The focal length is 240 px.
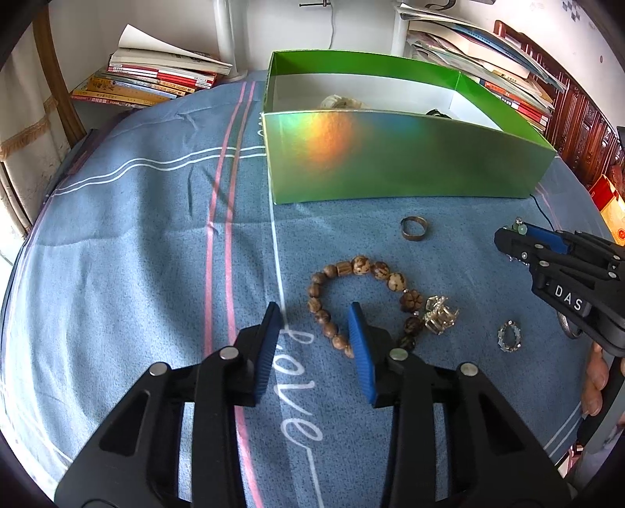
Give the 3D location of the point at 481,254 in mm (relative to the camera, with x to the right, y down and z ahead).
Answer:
(127, 5, 148)

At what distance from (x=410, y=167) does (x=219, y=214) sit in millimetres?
139

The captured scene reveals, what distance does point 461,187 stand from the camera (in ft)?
0.549

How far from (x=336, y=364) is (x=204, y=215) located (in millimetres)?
136

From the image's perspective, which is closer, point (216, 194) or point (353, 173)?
point (353, 173)

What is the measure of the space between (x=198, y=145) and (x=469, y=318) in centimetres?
28.6

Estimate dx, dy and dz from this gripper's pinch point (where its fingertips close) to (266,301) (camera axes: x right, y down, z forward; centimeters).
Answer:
(-2.6, -0.5, 0.1)

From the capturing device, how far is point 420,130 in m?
0.121

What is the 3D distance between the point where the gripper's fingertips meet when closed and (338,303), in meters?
0.016

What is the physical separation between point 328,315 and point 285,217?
0.246 feet

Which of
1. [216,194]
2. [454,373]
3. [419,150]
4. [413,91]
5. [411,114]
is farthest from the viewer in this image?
[413,91]

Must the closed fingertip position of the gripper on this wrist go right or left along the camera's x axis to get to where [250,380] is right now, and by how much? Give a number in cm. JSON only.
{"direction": "left", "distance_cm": 1.9}

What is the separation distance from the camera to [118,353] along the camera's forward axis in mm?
106

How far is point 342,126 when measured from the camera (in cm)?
11.9

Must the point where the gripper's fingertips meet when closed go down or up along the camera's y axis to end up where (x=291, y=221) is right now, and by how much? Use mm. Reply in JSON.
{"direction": "up", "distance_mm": 53}

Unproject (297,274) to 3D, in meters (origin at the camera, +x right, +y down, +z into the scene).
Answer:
(-0.009, 0.016, 0.141)

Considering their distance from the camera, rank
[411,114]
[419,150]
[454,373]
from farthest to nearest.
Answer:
[419,150] → [411,114] → [454,373]

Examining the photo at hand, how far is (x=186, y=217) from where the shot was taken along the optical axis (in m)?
0.166

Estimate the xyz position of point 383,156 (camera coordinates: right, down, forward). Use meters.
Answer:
(0.045, -0.058, 0.138)

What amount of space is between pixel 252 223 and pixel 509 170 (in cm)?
22.0

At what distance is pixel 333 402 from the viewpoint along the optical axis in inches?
4.00

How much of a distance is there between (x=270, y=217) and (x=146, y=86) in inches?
14.53

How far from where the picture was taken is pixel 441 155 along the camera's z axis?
13.8cm

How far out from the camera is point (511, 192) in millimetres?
174

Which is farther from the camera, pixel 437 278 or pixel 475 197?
pixel 475 197

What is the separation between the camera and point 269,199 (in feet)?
0.575

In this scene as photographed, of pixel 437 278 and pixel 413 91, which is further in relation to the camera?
pixel 413 91
